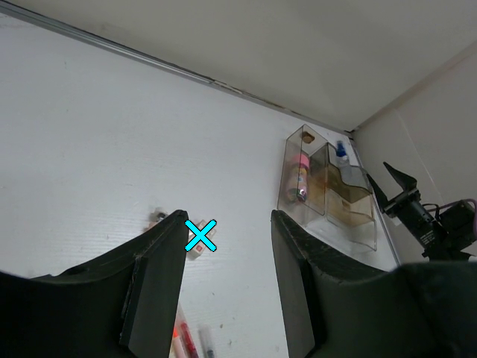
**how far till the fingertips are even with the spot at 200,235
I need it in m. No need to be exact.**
0.15 metres

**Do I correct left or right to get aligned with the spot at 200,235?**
left

